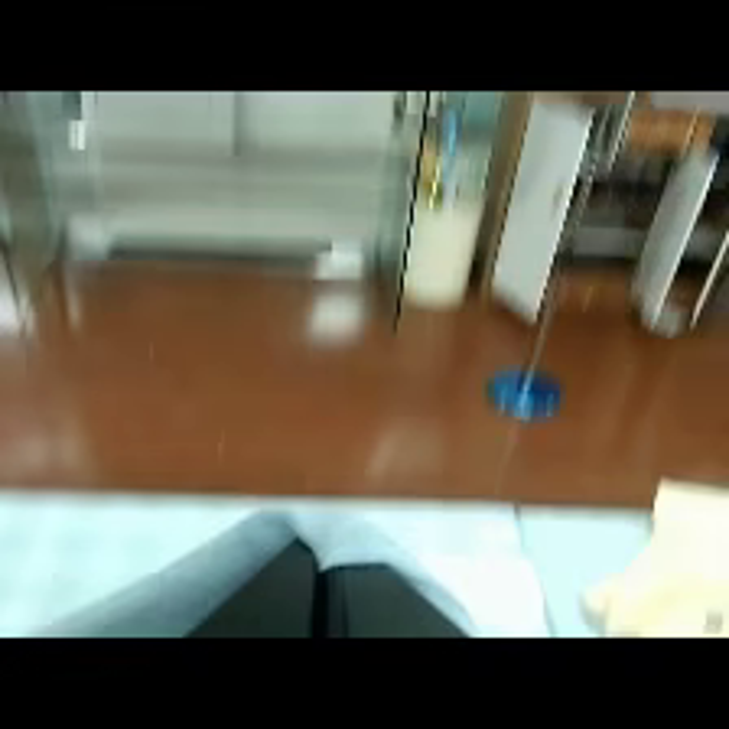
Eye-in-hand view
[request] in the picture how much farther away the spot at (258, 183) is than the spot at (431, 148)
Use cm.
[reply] Roughly 19.8 centimetres.
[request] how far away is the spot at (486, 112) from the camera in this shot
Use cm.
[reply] I'd say 116.5 centimetres.
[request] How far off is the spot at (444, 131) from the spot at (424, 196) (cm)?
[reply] roughly 11.0 centimetres
